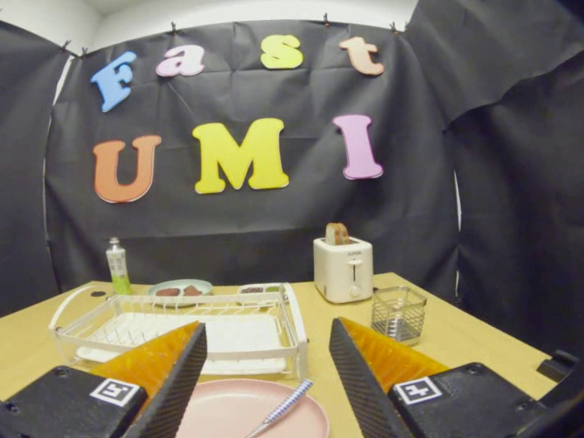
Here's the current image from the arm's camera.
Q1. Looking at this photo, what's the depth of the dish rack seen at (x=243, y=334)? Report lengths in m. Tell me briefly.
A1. Looks like 0.480 metres.

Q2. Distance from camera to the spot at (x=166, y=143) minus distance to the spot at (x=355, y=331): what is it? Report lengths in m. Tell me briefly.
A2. 0.799 metres farther.

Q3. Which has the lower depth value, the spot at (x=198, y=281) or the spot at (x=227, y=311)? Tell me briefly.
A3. The spot at (x=227, y=311), by the look of it.

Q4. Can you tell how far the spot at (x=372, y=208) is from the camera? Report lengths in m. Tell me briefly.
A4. It's 1.016 metres away.

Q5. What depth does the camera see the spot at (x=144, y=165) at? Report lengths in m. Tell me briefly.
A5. Roughly 0.911 metres from the viewpoint.

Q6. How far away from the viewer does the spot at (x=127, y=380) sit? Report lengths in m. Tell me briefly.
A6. Roughly 0.067 metres.

